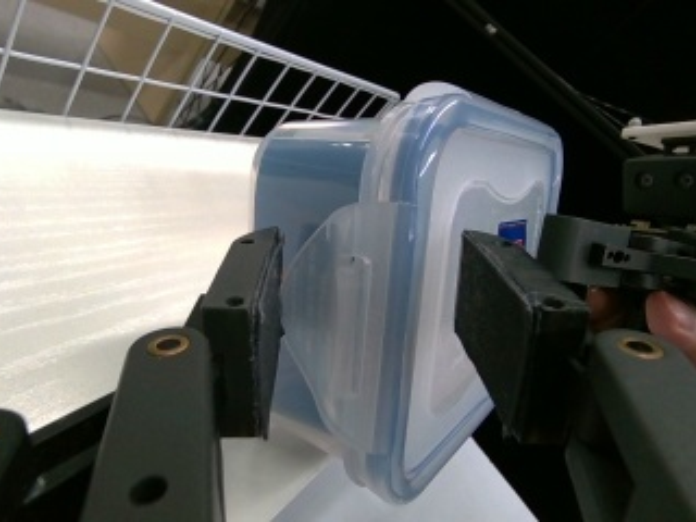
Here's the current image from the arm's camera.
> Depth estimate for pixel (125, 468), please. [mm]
Estimated at 48 millimeters.
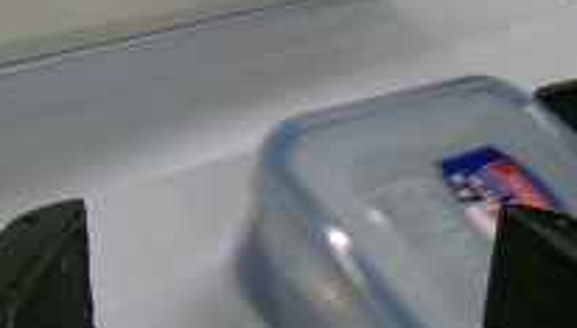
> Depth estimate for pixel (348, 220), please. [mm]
Estimated at 147 millimeters.
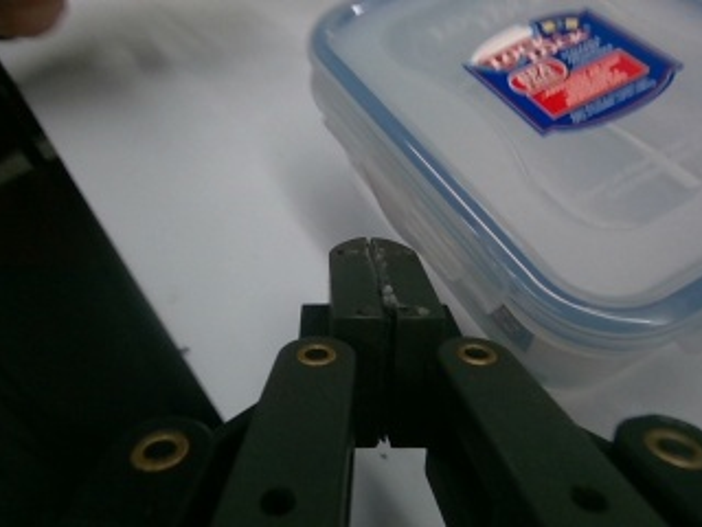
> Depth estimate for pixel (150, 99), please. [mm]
Estimated at 231 millimeters.
